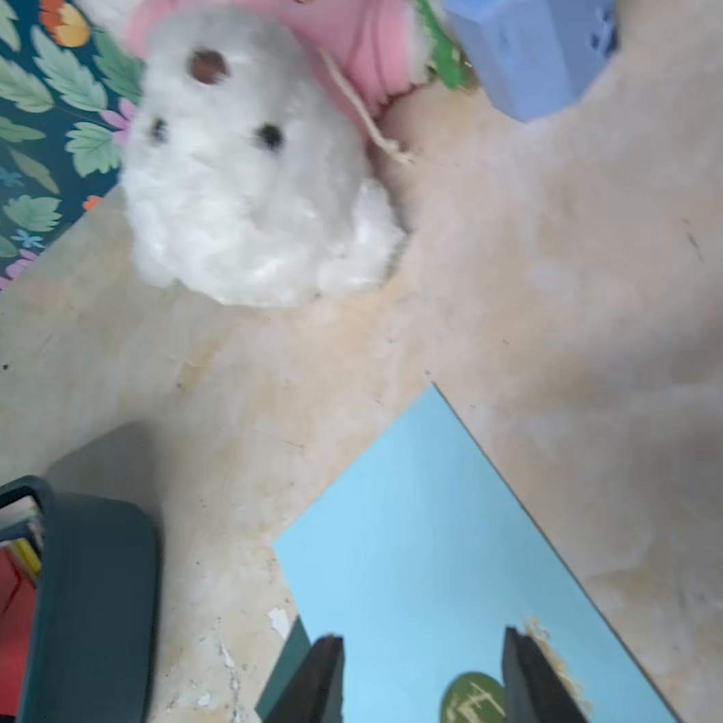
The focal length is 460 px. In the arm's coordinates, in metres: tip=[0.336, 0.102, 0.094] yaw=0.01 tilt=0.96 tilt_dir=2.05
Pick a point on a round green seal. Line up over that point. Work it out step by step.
Round green seal: at (472, 715)
Spot straight below the gripper: (538, 632)
Offset right in the picture ≈ -0.027 m
Offset up in the picture ≈ -0.027 m
Picture right, in the arm's axes = (cos(yaw), sin(yaw)) = (cos(0.01), sin(0.01)) = (1.000, 0.010)
Picture up, in the arm's axes = (-sin(yaw), cos(yaw)) = (-0.010, 1.000)
Move = offset right * picture right + offset up * picture up = -0.027 * (1.000, 0.010) + (-0.027) * (-0.010, 1.000) = (-0.027, -0.027) m
Goal = tip + move = (0.336, 0.102) + (-0.027, -0.027) = (0.309, 0.075) m
Distance to move = sqrt((-0.027)^2 + (-0.027)^2) = 0.038 m
Already lined up (within 0.02 m)? 0.038 >= 0.02, so no
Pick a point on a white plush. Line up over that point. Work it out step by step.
White plush: at (267, 226)
Spot straight below the gripper: (538, 632)
Offset right in the picture ≈ -0.086 m
Offset up in the picture ≈ 0.153 m
Picture right, in the arm's axes = (cos(yaw), sin(yaw)) = (cos(0.01), sin(0.01)) = (1.000, 0.010)
Picture up, in the arm's axes = (-sin(yaw), cos(yaw)) = (-0.010, 1.000)
Move = offset right * picture right + offset up * picture up = -0.086 * (1.000, 0.010) + 0.153 * (-0.010, 1.000) = (-0.088, 0.152) m
Goal = tip + move = (0.336, 0.102) + (-0.088, 0.152) = (0.248, 0.254) m
Distance to move = sqrt((-0.088)^2 + 0.152^2) = 0.176 m
Already lined up (within 0.02 m)? 0.176 >= 0.02, so no
